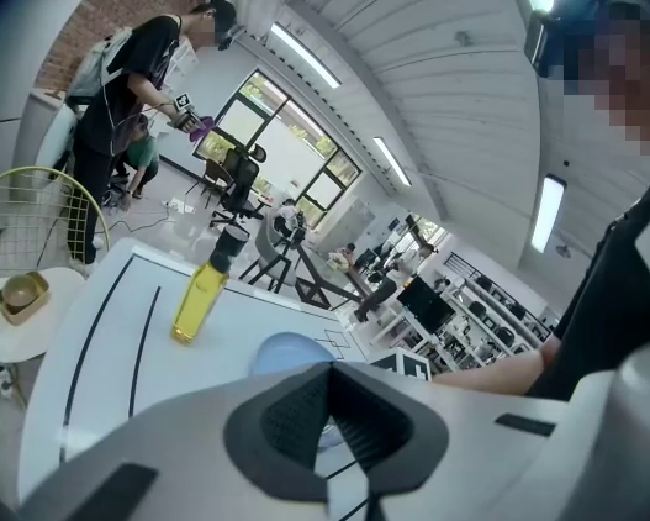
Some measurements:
what is distance of the plate located at column 284, row 353 to the camera
Answer in feet. Answer in JSON.
Answer: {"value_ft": 1.2}
Is the camera more than 4 ft away from the surface at column 167, row 173? Answer in JSON.
Answer: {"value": true}
Depth check: is the surface at column 448, row 240 in front of the surface at column 234, row 337 from the camera's point of view? Answer in JSON.
Answer: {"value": false}
what depth is the surface at column 394, row 127 at
Answer in feet. Answer in JSON.
Answer: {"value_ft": 7.7}
does the surface at column 482, row 324 sit further than 20 ft away from the lens
Answer in JSON.
Answer: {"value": false}
